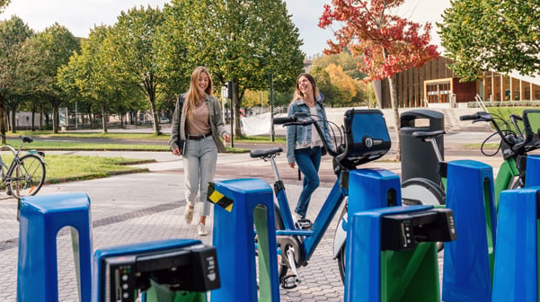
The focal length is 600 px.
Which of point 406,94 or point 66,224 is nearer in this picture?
point 66,224

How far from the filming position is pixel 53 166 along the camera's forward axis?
16.1m

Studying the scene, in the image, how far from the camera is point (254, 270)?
292cm

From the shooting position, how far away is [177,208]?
938 centimetres

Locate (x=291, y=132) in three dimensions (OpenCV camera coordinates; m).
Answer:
(0.21, -0.18, 5.90)

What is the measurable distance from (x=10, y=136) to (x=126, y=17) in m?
12.8

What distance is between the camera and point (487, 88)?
56.8 m

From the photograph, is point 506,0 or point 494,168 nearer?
point 494,168

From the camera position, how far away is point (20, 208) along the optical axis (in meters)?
2.61

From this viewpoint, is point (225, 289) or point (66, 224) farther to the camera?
point (225, 289)

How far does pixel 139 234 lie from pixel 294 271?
3.15m

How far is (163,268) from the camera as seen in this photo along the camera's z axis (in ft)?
6.18

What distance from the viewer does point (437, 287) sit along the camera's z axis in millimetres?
2711

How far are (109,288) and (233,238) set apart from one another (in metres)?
1.13

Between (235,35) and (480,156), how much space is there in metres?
17.5

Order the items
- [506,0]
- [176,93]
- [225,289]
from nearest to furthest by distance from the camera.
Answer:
[225,289], [506,0], [176,93]

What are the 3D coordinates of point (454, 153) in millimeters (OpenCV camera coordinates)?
(6486, 81, 21227)

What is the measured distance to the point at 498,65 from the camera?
24.1 m

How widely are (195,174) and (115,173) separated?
8581 mm

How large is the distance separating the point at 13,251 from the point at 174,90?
45.4 metres

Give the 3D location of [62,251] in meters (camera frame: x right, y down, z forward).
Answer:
(-2.24, 1.08, 6.38)

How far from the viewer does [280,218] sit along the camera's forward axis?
15.5 ft

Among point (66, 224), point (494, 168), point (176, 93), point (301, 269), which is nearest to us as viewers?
point (66, 224)
